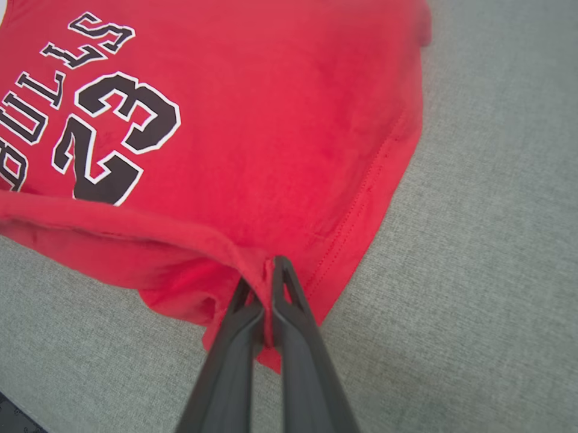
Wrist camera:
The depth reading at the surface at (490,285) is 15 centimetres.
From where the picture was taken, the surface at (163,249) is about 15 centimetres away.
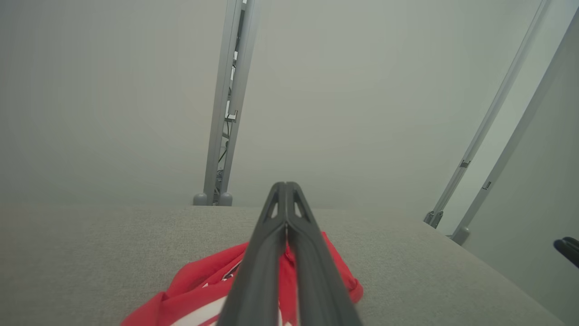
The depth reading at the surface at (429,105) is 79 centimetres.
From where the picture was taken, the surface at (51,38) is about 41 centimetres away.
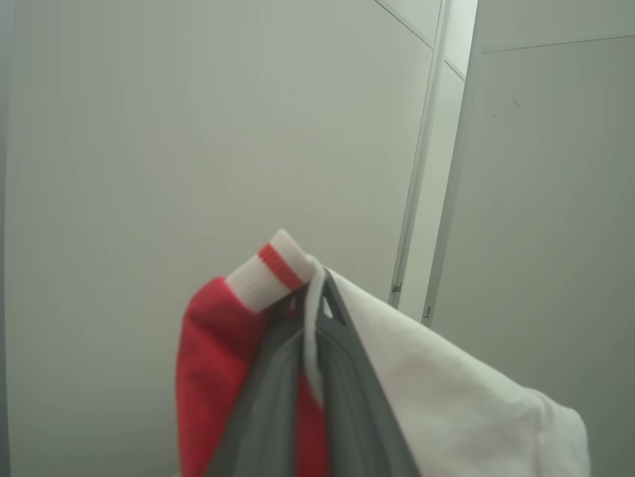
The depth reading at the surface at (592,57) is 68 centimetres.
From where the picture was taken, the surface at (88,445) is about 53 centimetres away.
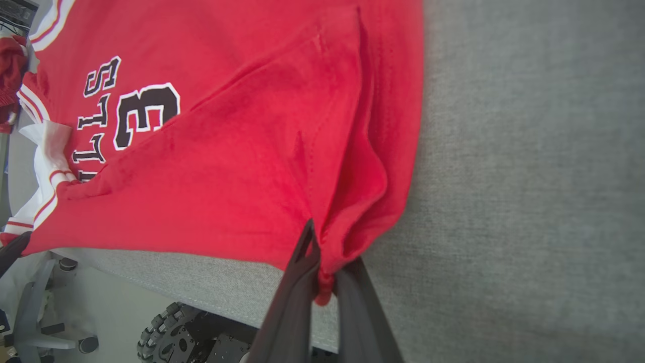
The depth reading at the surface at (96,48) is 19 centimetres.
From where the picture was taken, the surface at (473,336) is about 9 centimetres away.
